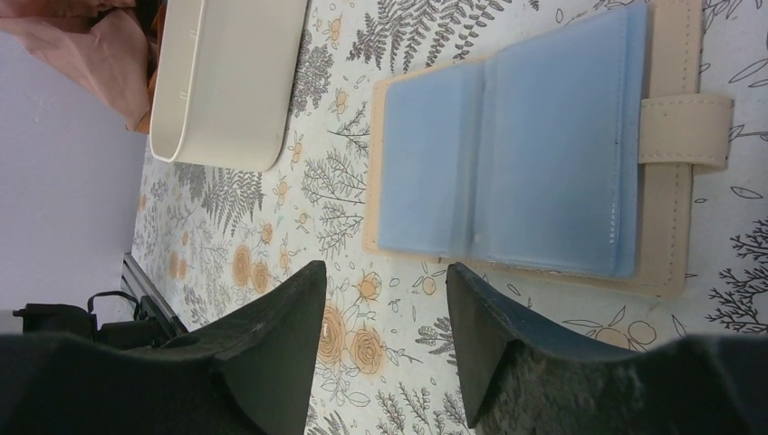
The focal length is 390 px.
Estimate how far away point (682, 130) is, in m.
0.120
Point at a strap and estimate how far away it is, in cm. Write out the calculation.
Position in the image: (684, 120)
Opposite edges: (683, 162), (687, 95)
Apparent span = √((687 − 683)² + (162 − 95)²) = 67 px
Physical span ≈ 2.1 cm
Depth = focal length × physical span / apparent span = 390 × 2.1 / 67 = 12.2 cm
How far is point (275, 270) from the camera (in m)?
0.326
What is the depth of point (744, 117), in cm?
12.2
